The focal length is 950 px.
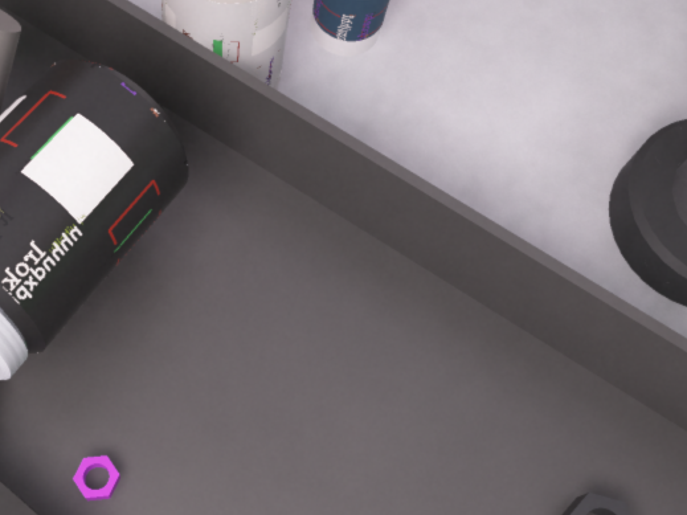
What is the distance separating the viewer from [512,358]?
1.694 ft

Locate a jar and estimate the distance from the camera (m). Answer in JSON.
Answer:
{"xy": [32, 217], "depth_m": 0.372}

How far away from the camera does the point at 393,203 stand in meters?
0.490

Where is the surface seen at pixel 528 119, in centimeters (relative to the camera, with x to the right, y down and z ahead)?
(11.1, -8.2, 58.0)

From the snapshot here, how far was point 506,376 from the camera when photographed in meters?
0.512

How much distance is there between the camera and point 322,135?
1.557ft

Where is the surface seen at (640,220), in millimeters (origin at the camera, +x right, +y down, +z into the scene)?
(159, -20, 526)

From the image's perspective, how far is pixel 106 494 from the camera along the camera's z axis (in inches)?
17.64

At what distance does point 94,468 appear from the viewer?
46.2 centimetres

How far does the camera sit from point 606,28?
615 mm

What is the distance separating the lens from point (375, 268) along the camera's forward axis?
52.5 centimetres

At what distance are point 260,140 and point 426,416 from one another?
0.564 ft
